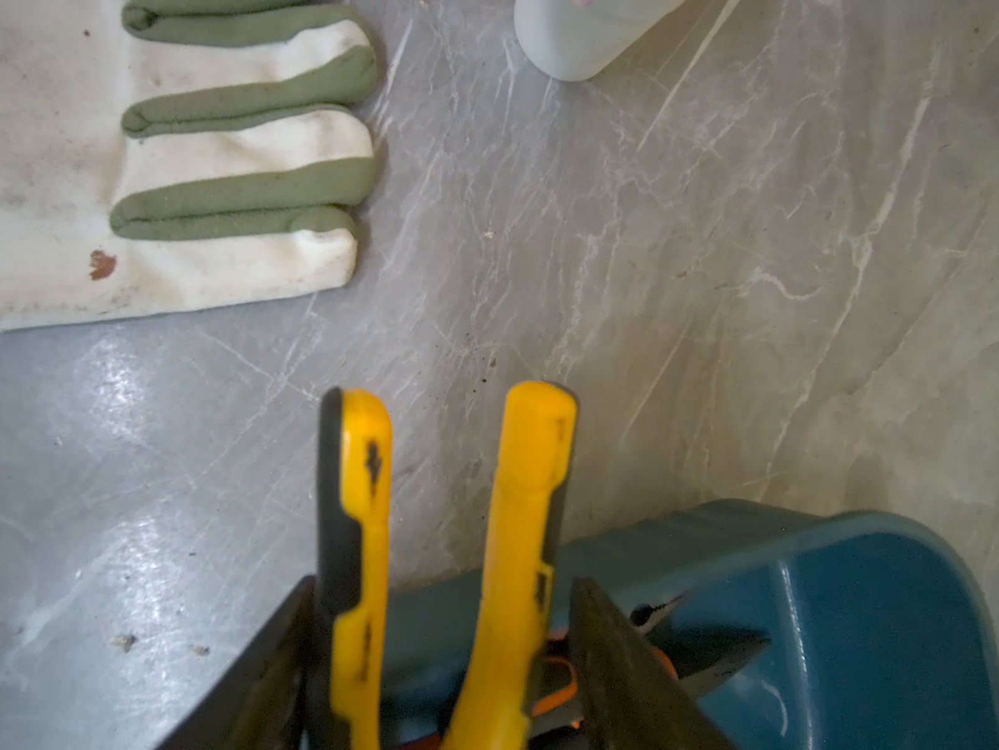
Q: How far must the arm move sideways so the gripper is aligned with the pot seen at x=572, y=39? Tell me briefly.
A: It's 2.0 inches to the right.
Q: Move the end effector until it points at the glove seen at x=0, y=195 — how far in each direction, sideways and vertical? Tell me briefly.
A: Just 5.8 inches to the left and 2.8 inches up.
Q: Distance of the pot seen at x=572, y=39 from the lens? Tell me briefly.
A: Its depth is about 6.4 inches.
